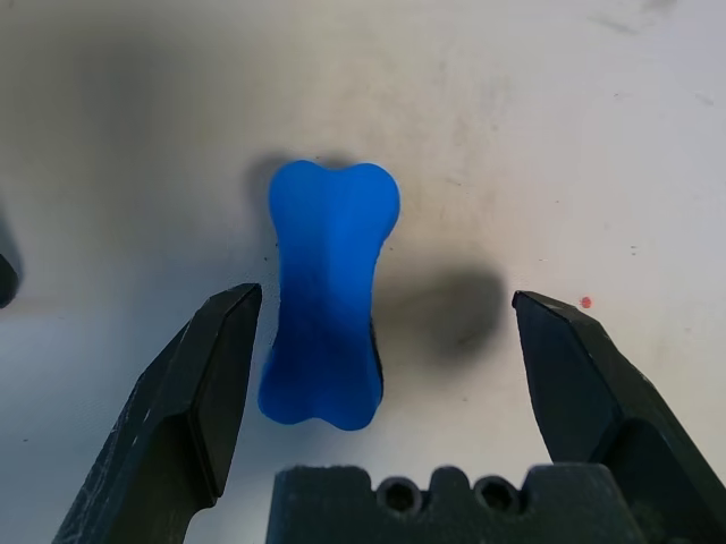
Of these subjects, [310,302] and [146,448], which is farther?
[310,302]

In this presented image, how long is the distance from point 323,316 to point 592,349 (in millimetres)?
67

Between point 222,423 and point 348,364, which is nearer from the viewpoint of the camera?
point 222,423

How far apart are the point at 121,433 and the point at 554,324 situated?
0.300 feet

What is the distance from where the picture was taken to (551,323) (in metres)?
0.106

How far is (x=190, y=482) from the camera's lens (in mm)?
80

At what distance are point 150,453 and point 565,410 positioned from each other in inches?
3.26

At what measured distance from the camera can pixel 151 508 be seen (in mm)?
67

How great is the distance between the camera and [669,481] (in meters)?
0.069

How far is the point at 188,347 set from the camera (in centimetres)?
8.8

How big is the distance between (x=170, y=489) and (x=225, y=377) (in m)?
0.024

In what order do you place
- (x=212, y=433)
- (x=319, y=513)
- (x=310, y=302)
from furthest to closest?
1. (x=310, y=302)
2. (x=212, y=433)
3. (x=319, y=513)

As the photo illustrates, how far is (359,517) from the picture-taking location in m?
0.056

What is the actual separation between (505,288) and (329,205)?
79 millimetres

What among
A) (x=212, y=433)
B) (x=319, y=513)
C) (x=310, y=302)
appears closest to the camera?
(x=319, y=513)

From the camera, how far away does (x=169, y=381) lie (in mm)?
80

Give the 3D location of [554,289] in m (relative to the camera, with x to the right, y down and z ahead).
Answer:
(0.073, 0.007, 0.164)

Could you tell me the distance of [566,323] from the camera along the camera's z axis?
0.325 ft

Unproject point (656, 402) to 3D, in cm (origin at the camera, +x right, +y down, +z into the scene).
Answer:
(5.3, 2.3, 7.8)

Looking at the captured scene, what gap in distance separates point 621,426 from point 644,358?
0.108 m

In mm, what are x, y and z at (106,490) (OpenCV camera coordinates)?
(-35, 30, 61)

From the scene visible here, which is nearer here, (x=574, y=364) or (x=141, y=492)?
(x=141, y=492)

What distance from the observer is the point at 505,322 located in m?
0.166
